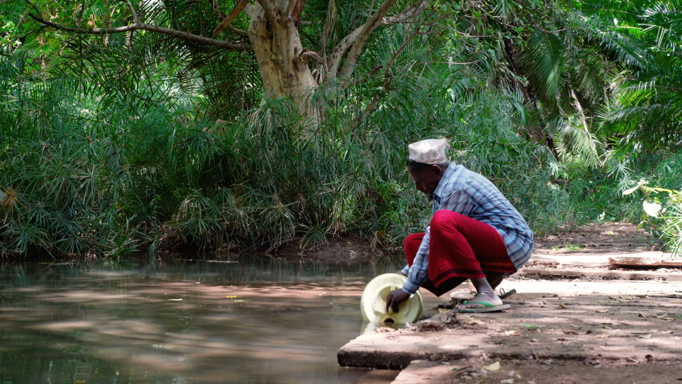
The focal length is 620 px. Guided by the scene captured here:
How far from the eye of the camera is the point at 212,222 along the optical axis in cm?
830

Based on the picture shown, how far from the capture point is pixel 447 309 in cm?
355

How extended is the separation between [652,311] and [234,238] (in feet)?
20.4

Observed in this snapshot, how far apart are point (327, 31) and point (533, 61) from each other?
968 cm

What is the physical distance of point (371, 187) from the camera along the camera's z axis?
877 centimetres

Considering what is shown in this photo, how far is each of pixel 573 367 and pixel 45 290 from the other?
4.28 metres

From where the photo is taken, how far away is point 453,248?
11.0 ft

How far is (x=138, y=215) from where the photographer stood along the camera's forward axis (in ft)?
28.6

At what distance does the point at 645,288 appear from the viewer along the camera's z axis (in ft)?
15.0

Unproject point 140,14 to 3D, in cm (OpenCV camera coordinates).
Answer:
(-321, -284, 984)

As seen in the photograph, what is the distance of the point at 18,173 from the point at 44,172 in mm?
362

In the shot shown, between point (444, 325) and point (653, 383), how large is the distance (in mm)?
1153

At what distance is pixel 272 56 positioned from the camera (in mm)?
9219

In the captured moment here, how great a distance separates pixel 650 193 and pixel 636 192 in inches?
293

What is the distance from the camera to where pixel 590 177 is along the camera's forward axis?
18.5 metres

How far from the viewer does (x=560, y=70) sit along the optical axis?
16.9 meters

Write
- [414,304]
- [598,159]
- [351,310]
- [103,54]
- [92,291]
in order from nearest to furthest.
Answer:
[414,304] < [351,310] < [92,291] < [103,54] < [598,159]

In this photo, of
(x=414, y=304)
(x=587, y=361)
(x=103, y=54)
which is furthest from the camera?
(x=103, y=54)

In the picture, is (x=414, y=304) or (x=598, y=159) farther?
(x=598, y=159)

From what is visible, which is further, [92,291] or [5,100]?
[5,100]

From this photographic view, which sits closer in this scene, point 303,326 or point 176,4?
point 303,326

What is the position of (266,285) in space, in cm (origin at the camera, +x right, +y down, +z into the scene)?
(-67, 84, 555)

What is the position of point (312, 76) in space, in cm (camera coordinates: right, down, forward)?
(-45, -178, 952)
